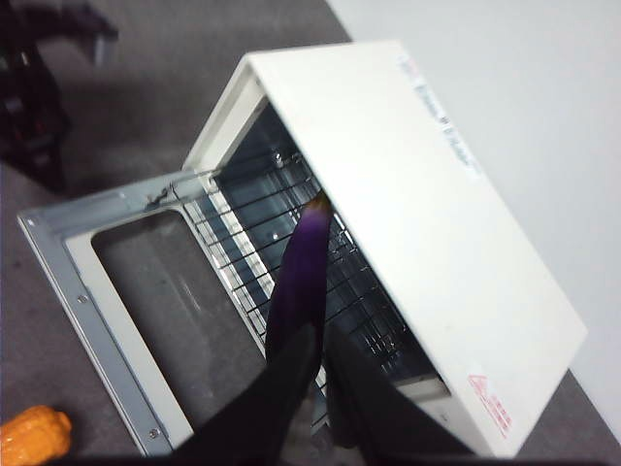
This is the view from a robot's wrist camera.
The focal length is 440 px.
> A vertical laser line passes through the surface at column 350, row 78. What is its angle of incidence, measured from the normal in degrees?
2
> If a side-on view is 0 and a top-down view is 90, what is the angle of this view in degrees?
49
